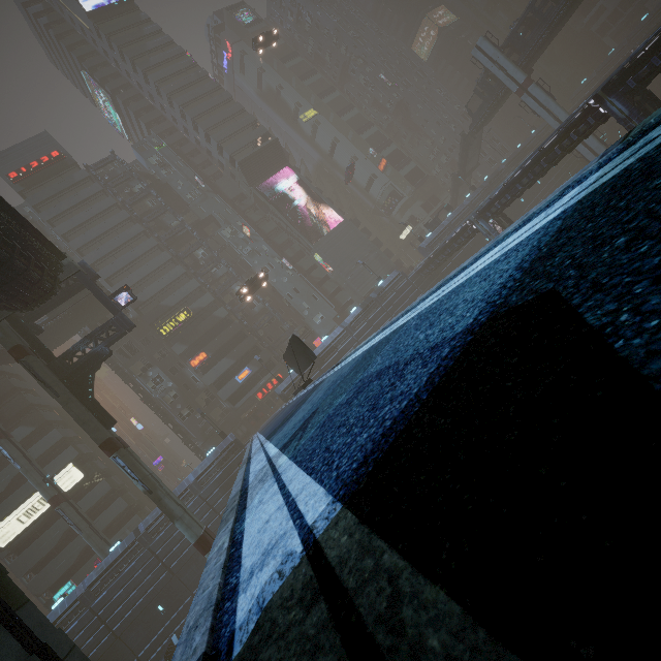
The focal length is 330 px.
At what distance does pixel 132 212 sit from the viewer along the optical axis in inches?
2037

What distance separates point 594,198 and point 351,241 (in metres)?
58.5

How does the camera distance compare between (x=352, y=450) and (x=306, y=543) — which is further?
(x=352, y=450)

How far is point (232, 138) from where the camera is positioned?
55.9m

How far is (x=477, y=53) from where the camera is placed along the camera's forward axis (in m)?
44.2

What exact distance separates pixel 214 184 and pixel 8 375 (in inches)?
1652

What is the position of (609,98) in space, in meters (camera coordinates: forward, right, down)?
(21.53, 18.20, -15.11)

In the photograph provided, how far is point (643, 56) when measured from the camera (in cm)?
1923

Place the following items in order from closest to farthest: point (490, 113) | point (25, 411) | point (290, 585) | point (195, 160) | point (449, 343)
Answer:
point (290, 585) → point (449, 343) → point (25, 411) → point (490, 113) → point (195, 160)

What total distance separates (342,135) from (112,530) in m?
83.6

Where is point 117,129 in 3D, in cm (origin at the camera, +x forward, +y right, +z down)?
(7075, -4566, -4300)

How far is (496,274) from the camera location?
9.21 ft

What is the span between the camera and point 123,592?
29.9 metres

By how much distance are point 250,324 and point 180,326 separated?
10.1 m

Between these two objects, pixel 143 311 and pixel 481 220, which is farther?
pixel 143 311

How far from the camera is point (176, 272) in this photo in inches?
1922

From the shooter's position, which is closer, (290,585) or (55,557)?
(290,585)

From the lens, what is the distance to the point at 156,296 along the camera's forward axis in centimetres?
4756

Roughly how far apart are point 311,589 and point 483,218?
39.9 metres

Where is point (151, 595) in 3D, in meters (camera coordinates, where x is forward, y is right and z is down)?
(30.31, -16.44, 24.30)

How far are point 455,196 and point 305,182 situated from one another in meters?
28.7

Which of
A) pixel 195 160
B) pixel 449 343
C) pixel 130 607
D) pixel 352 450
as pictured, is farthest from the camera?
pixel 195 160

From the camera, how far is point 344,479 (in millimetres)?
1819
